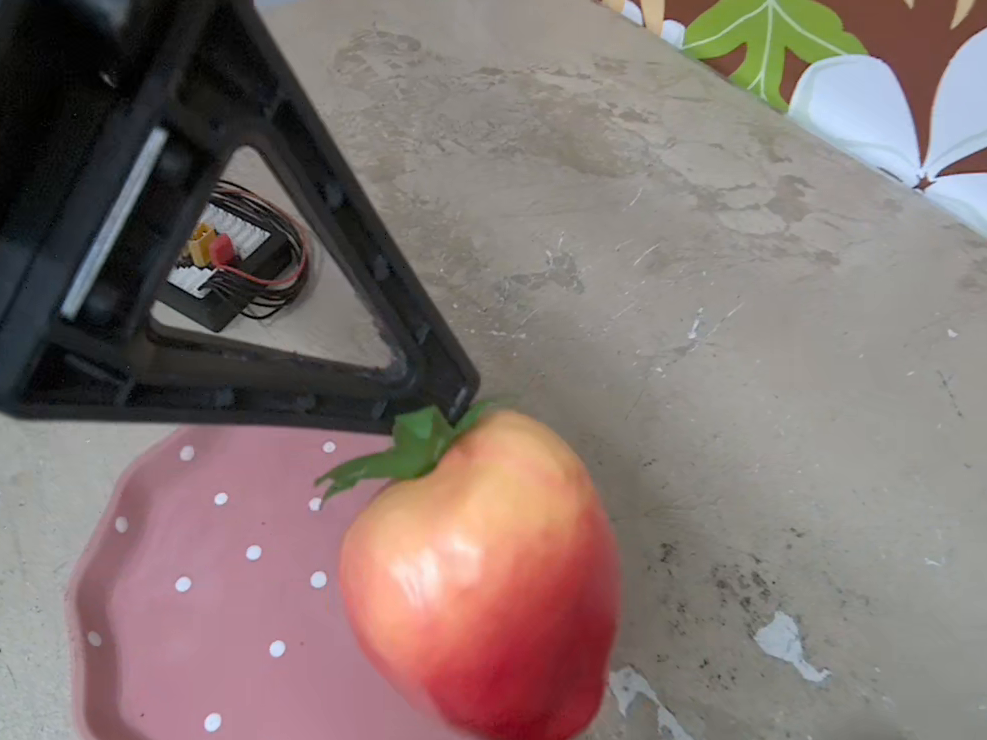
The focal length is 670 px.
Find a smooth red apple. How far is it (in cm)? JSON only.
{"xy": [479, 581], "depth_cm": 12.1}
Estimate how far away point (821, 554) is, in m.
0.314
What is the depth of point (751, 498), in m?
0.328
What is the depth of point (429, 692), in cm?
12.7
